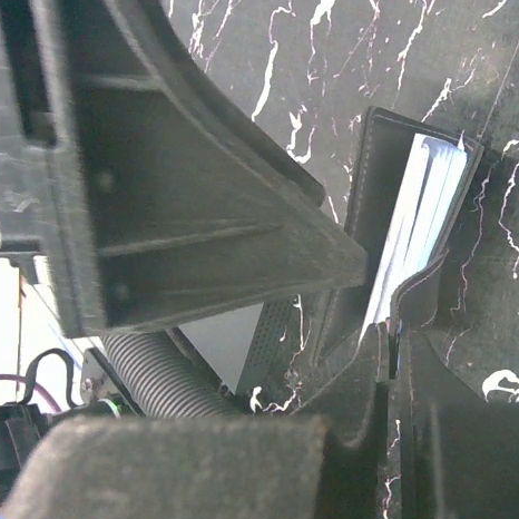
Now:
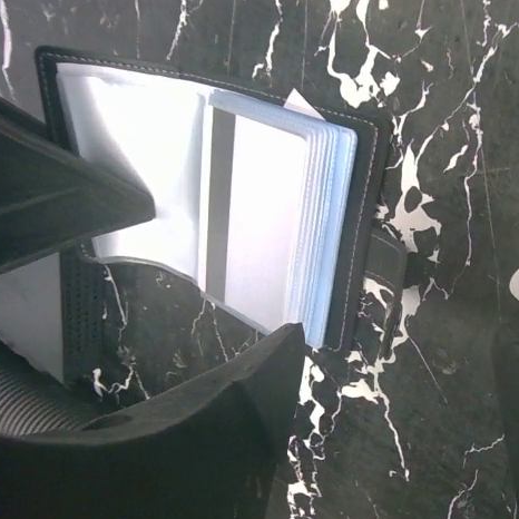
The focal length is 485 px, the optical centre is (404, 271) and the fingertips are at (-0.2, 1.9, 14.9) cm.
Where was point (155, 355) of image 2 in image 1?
[324, 384]
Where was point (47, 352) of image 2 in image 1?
[227, 364]
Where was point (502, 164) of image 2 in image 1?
out of view
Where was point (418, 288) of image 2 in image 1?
out of view
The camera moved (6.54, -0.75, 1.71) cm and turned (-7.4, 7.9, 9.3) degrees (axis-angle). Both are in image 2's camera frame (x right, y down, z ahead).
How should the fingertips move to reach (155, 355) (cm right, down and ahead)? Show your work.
In image 1: (324, 384)
Lens distortion: small
With the camera's turn undone = (324, 384) rotated by (7.4, -7.9, -9.3) degrees = (271, 339)
Disparity in x = 271 - 155 = 116 px
Pixels from centre = 271 - 404 = -133 px
Depth = (focal length * move right - pixels from centre * move ahead) / disparity = (485 * 6.54 - (-133) * 1.71) / 116 = (3171.9 - (-227.43)) / 116 = 3399.33 / 116 = 29.3 cm
Right of the camera ~ -15.2 cm
Down from the camera ~ 5.2 cm
From the fingertips = (right, down, depth) - fingertips = (-15.2, 5.2, 29.3) - (-0.2, 1.9, 14.9) = (-15.0, 3.3, 14.4) cm
Is that point where the fingertips would close? no
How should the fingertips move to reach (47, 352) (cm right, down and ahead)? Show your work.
In image 1: (227, 364)
Lens distortion: small
With the camera's turn undone = (227, 364) rotated by (7.4, -7.9, -9.3) degrees = (165, 338)
Disparity in x = 165 - 47 = 118 px
Pixels from centre = 165 - 404 = -239 px
Depth = (focal length * move right - pixels from centre * move ahead) / disparity = (485 * 6.54 - (-239) * 1.71) / 118 = (3171.9 - (-408.69)) / 118 = 3580.59 / 118 = 30.3 cm
Right of the camera ~ -22.6 cm
Down from the camera ~ 5.2 cm
From the fingertips = (right, down, depth) - fingertips = (-22.6, 5.2, 30.3) - (-0.2, 1.9, 14.9) = (-22.4, 3.3, 15.4) cm
Is that point where the fingertips would close? no
